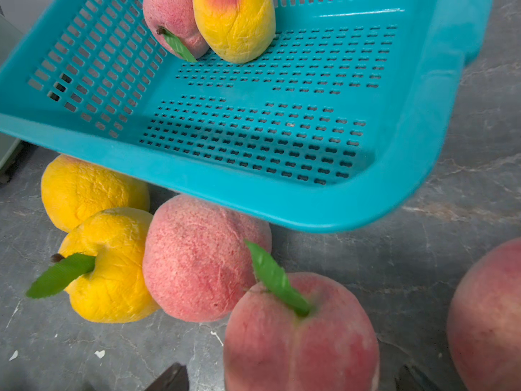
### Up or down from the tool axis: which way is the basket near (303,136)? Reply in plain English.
Shift up.

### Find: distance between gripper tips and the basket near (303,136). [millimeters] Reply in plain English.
Around 163 mm to the basket.

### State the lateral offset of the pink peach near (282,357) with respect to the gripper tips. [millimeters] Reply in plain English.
Approximately 4 mm left.

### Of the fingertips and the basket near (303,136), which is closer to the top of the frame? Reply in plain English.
The basket near (303,136) is closer to the top edge than the fingertips.

